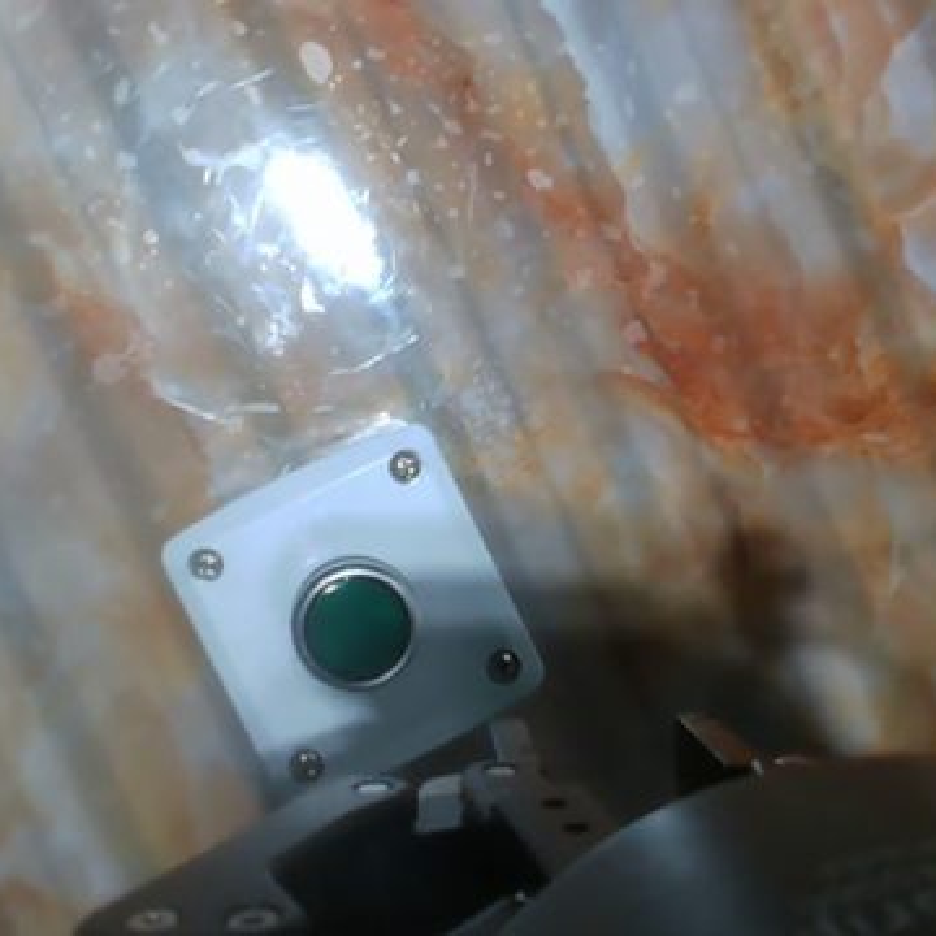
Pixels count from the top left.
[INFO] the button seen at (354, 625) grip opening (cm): 2.6
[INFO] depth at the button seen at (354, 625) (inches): 10.4
